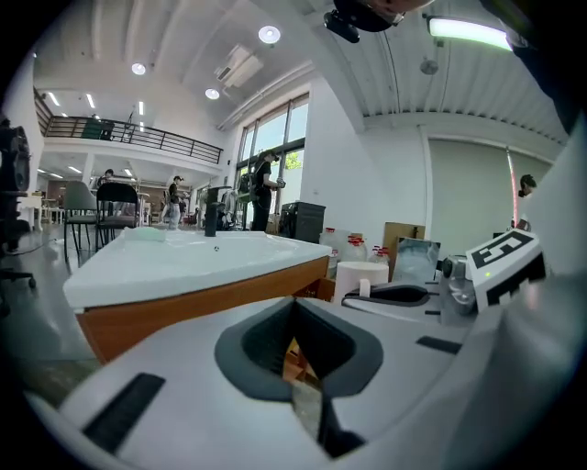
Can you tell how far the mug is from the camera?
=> Approx. 0.16 m
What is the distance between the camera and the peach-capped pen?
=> Not found
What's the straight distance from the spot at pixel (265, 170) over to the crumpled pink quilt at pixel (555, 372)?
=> Not in frame
